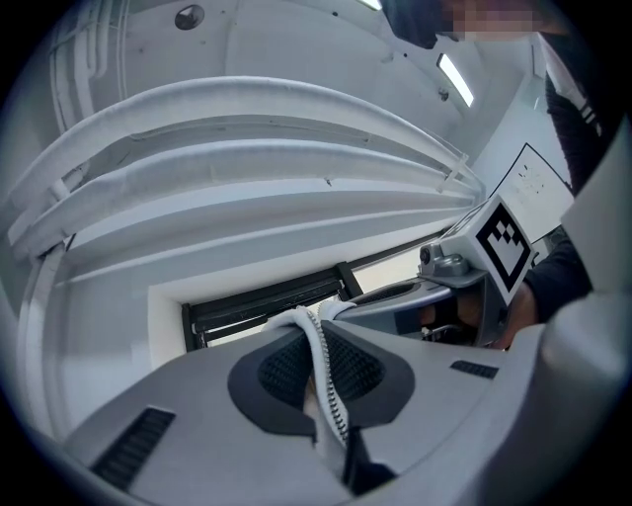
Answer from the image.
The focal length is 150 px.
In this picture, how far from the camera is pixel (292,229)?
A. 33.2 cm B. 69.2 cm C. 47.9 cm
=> B.
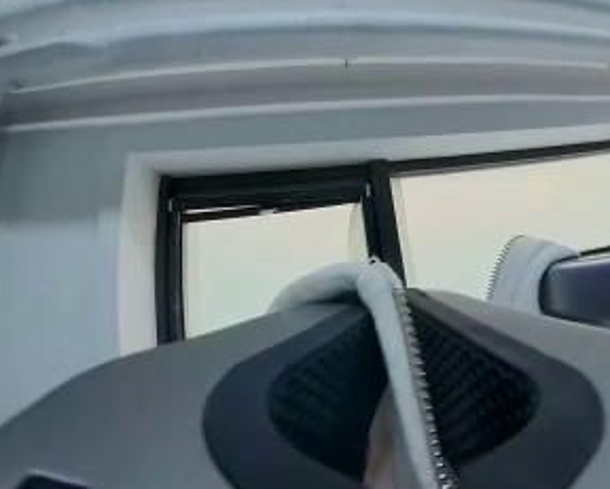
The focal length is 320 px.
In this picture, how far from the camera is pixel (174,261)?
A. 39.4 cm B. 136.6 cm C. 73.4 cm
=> B.
